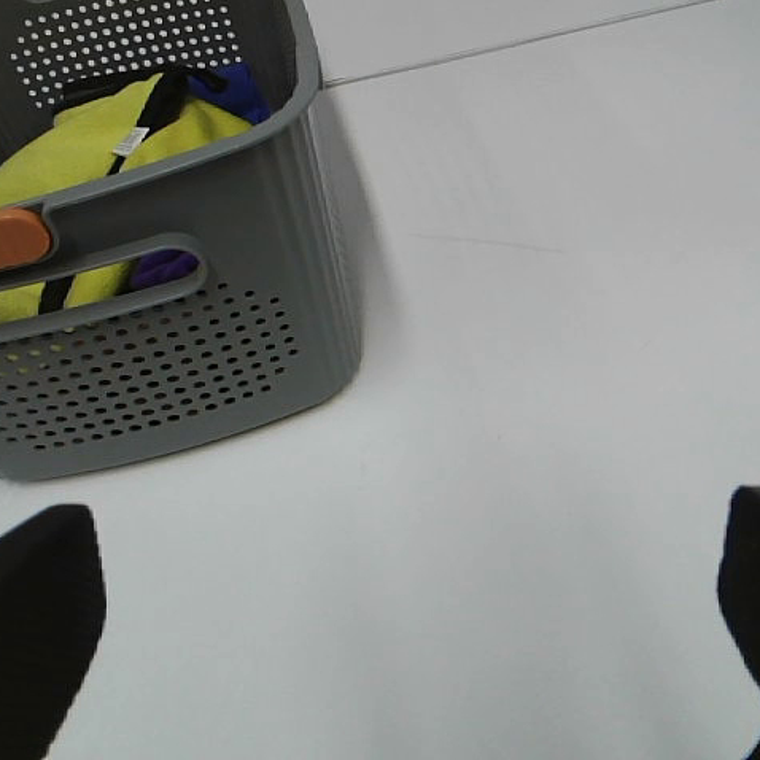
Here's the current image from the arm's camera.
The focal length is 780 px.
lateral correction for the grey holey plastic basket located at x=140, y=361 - 121 mm to the left
